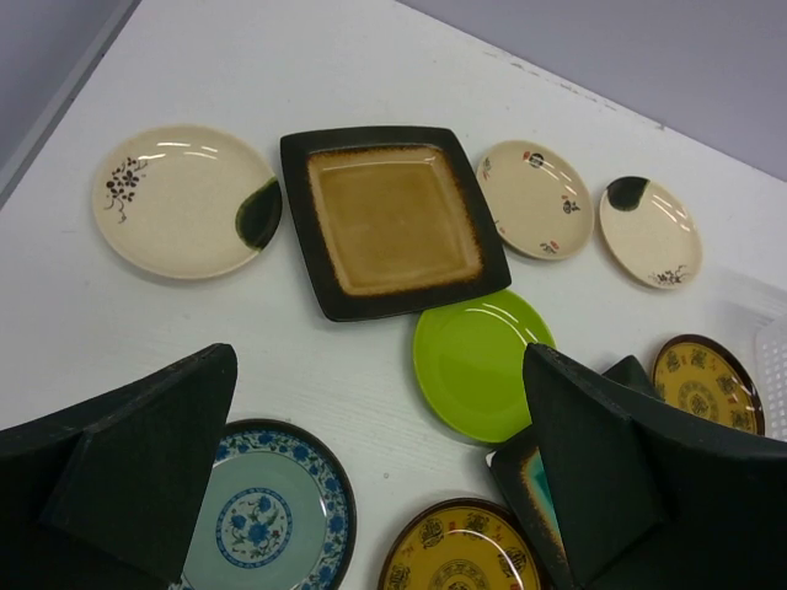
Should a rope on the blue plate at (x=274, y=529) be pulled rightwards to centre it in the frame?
yes
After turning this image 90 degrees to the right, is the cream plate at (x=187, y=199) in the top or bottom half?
top
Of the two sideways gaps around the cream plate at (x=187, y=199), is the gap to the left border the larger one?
no
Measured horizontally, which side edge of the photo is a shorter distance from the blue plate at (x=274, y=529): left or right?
left
